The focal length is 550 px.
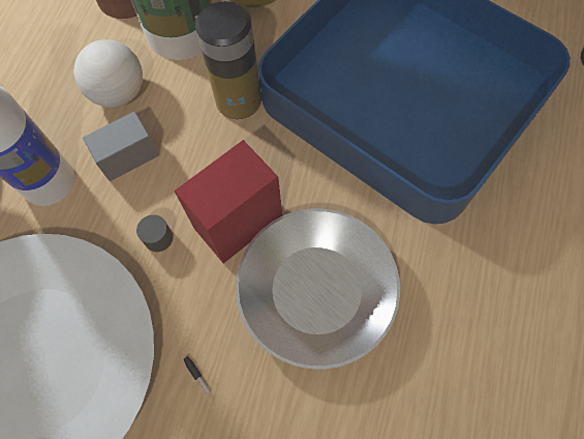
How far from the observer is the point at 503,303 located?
54.1 cm

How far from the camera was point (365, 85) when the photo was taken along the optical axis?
2.086 ft

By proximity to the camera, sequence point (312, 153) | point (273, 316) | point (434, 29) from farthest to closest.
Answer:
point (434, 29)
point (312, 153)
point (273, 316)

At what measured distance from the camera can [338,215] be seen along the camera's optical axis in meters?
0.555

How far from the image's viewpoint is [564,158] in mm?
598

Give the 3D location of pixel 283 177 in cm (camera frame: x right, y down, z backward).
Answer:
(-0.9, -4.6, -59.8)

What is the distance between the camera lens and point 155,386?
1.704 ft

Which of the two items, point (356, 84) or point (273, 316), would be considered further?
point (356, 84)

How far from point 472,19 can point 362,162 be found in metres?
0.240

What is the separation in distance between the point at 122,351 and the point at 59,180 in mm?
192

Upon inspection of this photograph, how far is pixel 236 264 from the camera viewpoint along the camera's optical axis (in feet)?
1.845

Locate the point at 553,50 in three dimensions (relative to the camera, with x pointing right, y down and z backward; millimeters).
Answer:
(285, -184, -600)

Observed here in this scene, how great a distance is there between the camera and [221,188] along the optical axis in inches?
19.18

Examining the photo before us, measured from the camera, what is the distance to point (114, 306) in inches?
21.15

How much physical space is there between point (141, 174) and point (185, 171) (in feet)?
0.162

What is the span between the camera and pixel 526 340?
1.732 feet

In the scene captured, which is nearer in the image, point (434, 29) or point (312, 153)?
point (312, 153)

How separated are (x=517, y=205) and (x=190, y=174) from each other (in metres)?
0.351

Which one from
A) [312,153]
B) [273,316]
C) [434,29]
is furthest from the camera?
[434,29]

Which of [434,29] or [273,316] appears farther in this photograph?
[434,29]

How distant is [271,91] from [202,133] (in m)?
0.099

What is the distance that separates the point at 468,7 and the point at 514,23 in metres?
0.056

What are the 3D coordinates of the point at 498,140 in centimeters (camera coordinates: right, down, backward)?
(22.7, -8.7, -60.5)
